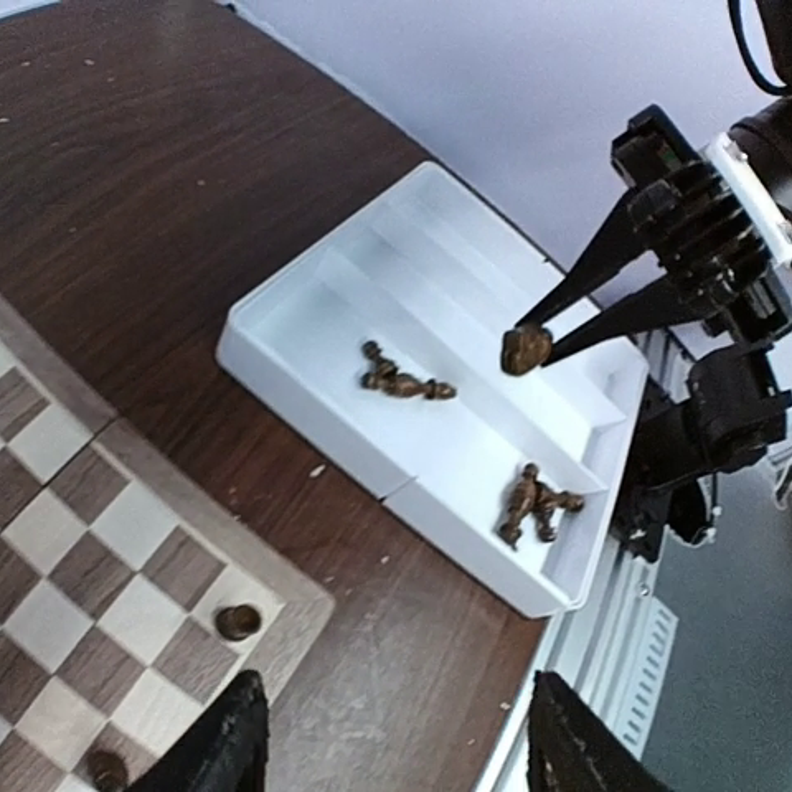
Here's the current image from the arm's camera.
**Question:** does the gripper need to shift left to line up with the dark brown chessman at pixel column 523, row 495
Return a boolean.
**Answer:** false

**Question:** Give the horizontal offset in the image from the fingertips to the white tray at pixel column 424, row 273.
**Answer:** right: 1.9 cm

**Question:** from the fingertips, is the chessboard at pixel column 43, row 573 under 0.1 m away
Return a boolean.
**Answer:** false

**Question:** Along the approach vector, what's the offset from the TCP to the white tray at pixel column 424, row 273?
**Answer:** 37.5 cm

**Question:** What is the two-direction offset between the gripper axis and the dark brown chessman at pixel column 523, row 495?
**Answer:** right: 8.2 cm, down: 11.2 cm

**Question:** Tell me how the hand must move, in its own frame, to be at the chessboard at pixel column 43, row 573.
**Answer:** left: 15.4 cm, down: 6.0 cm, forward: 9.0 cm

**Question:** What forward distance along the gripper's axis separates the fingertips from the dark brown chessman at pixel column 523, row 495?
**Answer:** 24.3 cm

